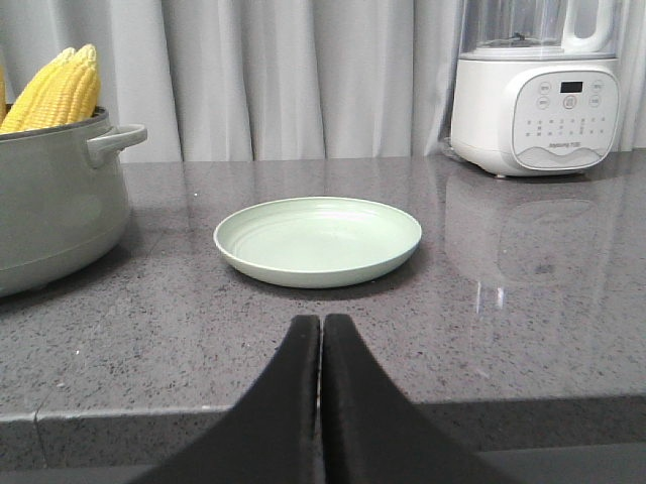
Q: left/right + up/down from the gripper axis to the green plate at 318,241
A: left by 0.2 inches, down by 4.8 inches
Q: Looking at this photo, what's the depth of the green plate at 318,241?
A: 19.8 inches
